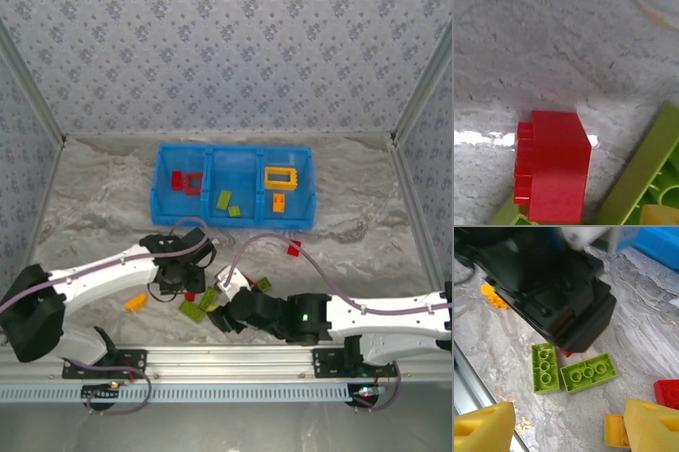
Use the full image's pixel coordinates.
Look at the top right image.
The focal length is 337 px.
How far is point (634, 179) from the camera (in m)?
0.14
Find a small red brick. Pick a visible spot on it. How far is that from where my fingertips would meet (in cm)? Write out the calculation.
Where the fingertips would meet: pixel (545, 223), depth ≈ 9.3 cm
Small red brick: pixel (552, 164), depth ≈ 11.1 cm
Forward = object depth − fingertip depth = 11.1 − 9.3 = 1.8 cm
Right of the fingertips ≈ 0.3 cm
Down from the fingertips ≈ -1.3 cm
Distance = √(forward² + right² + down²) = √(1.8² + 0.3² + (-1.3)²) = 2.2 cm
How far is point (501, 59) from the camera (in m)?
0.13
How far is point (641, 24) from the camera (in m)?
0.13
